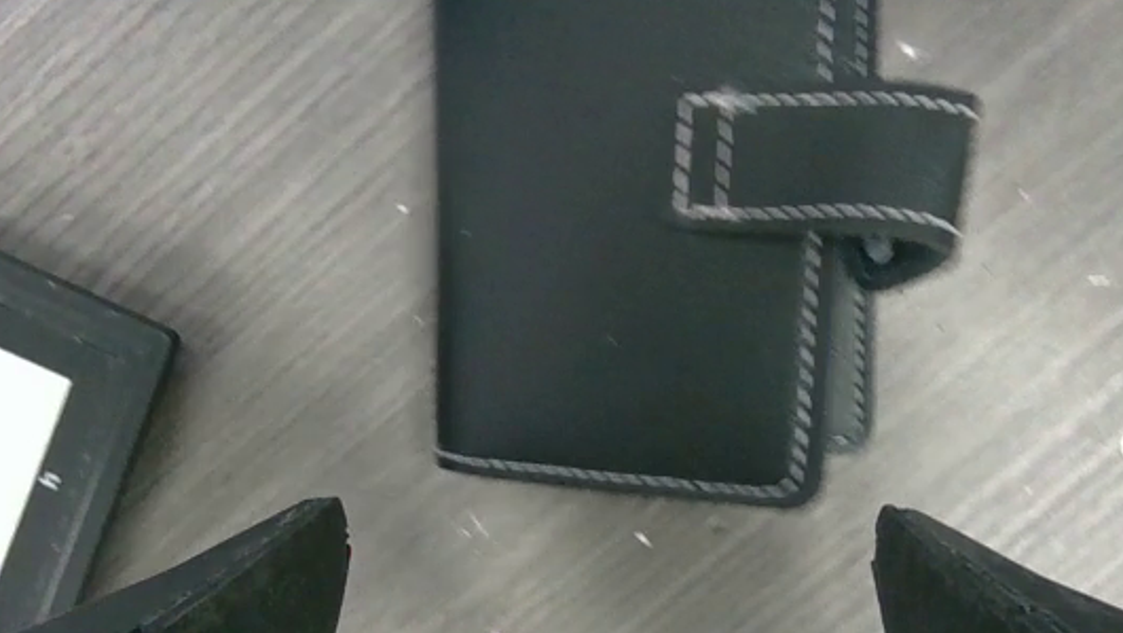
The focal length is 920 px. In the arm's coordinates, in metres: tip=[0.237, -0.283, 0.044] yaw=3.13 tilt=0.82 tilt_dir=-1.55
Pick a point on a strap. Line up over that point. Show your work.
Strap: pixel (838, 164)
Going straight down, the gripper lands at: (611, 497)
Offset right in the image ≈ 0.033 m
Offset up in the image ≈ 0.053 m
Image right, in the arm's axes = (cos(yaw), sin(yaw)) = (cos(3.13), sin(3.13)) = (-1.000, 0.012)
Image up, in the arm's axes = (-sin(yaw), cos(yaw)) = (-0.012, -1.000)
Move = offset right × image right + offset up × image up = 0.033 × (-1.000, 0.012) + 0.053 × (-0.012, -1.000) = (-0.034, -0.053) m
Target = tip + move = (0.237, -0.283) + (-0.034, -0.053) = (0.203, -0.336) m
Distance to move = √((-0.034)² + (-0.053)²) = 0.063 m
Lined up to begin with (within 0.02 m)? 0.063 ≥ 0.02, so no
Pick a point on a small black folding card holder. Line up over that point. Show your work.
Small black folding card holder: pixel (701, 185)
Going straight down, the gripper lands at: (611, 497)
Offset right in the image ≈ 0.014 m
Offset up in the image ≈ 0.052 m
Image right, in the arm's axes = (cos(yaw), sin(yaw)) = (cos(3.13), sin(3.13)) = (-1.000, 0.012)
Image up, in the arm's axes = (-sin(yaw), cos(yaw)) = (-0.012, -1.000)
Move = offset right × image right + offset up × image up = 0.014 × (-1.000, 0.012) + 0.052 × (-0.012, -1.000) = (-0.015, -0.052) m
Target = tip + move = (0.237, -0.283) + (-0.015, -0.052) = (0.222, -0.335) m
Distance to move = √((-0.015)² + (-0.052)²) = 0.054 m
Lined up to begin with (within 0.02 m)? 0.054 ≥ 0.02, so no
